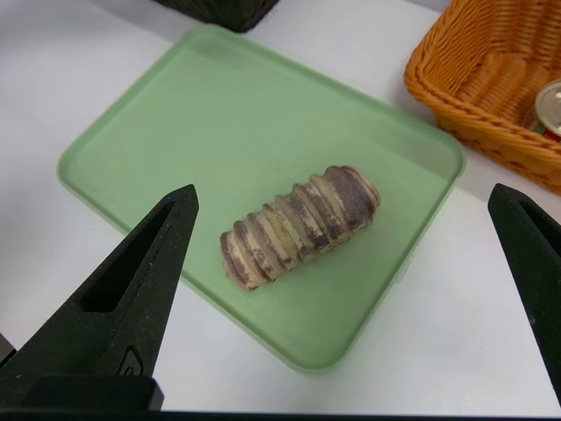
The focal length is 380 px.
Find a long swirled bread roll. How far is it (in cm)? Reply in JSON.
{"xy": [312, 218], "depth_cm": 32.9}
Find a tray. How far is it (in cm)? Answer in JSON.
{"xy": [232, 121], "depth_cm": 43.2}
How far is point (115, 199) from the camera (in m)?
0.41
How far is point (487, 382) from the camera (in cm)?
30.2
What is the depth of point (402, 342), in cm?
32.1
